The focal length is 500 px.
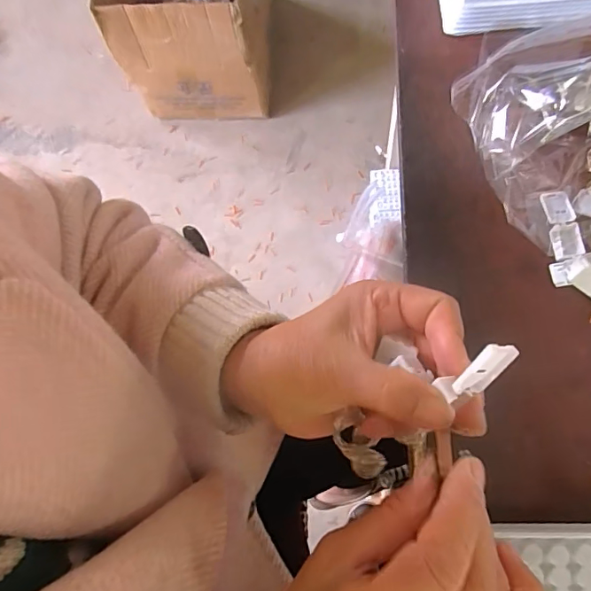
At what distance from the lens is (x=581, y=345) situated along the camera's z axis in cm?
32.9

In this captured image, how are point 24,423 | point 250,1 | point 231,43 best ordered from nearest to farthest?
1. point 24,423
2. point 231,43
3. point 250,1

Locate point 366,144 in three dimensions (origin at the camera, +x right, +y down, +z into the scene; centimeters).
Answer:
(17.9, -35.5, 116.8)

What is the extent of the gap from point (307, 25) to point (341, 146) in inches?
15.92

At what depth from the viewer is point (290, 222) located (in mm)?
1155

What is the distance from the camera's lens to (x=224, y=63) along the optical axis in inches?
41.38

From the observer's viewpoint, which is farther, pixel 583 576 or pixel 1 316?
pixel 583 576

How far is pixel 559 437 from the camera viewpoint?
1.045 ft

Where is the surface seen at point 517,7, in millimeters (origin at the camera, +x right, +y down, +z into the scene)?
(182, -233, 382)

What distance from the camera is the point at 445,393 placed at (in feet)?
0.675

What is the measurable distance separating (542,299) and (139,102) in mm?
1250

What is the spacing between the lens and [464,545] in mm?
163

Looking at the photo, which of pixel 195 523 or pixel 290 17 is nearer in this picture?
pixel 195 523

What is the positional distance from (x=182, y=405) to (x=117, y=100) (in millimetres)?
1271

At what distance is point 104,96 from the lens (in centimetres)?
138.4

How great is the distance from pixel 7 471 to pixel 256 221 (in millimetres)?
1006

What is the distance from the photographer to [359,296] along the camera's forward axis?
249mm

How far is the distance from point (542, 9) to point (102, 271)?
1.272 ft

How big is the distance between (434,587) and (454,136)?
1.062 ft

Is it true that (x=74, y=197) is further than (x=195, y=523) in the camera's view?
Yes

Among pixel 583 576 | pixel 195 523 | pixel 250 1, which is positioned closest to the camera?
pixel 195 523

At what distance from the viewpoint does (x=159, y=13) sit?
98.8 cm

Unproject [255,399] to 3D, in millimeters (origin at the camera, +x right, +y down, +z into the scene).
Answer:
(-17, 52, 256)
